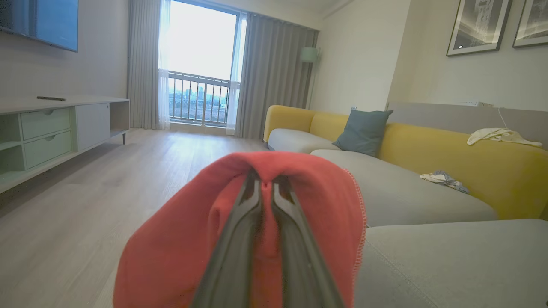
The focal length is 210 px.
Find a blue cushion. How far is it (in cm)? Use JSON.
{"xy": [361, 130], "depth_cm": 186.7}
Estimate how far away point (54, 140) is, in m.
1.140
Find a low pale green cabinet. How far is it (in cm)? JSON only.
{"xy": [51, 128], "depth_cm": 110.6}
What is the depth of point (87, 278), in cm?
69.1
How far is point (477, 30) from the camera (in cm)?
153.6
